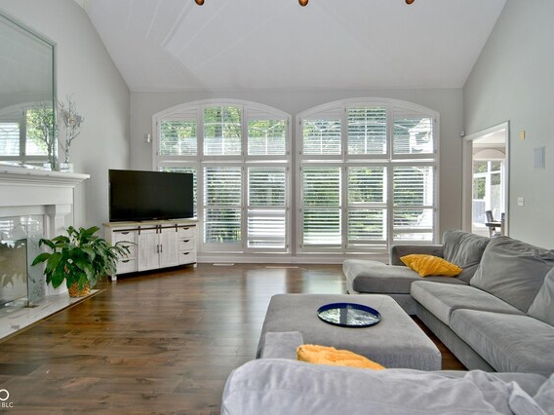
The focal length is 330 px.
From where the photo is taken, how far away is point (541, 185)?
12.6ft

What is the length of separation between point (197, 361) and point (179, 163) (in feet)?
14.1

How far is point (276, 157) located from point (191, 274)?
8.19 ft

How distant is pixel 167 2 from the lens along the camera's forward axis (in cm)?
465

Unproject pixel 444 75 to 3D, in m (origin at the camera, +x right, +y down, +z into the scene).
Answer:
(2.85, -2.25, 5.56)

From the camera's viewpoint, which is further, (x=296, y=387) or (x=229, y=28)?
(x=229, y=28)

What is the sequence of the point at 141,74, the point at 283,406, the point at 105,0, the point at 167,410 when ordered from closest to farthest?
the point at 283,406 < the point at 167,410 < the point at 105,0 < the point at 141,74

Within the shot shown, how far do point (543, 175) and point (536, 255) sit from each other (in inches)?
70.6

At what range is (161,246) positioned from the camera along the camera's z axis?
5.33 meters

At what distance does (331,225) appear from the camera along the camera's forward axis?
5932mm

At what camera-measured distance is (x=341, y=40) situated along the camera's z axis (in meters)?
5.08

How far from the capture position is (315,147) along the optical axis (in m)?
5.94

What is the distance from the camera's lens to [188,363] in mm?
2464

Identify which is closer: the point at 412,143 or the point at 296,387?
the point at 296,387

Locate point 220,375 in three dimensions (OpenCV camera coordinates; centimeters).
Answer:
(-39, 118, 231)

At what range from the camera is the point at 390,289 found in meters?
3.33

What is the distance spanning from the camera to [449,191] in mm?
5804

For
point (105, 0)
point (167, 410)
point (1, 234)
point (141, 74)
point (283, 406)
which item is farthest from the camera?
point (141, 74)

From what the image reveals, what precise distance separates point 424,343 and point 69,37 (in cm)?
542

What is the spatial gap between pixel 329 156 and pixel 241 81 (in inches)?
80.3

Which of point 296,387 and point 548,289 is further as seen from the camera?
point 548,289

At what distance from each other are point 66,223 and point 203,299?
2178mm

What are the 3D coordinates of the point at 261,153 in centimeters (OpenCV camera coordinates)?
(-27, -99, 600)
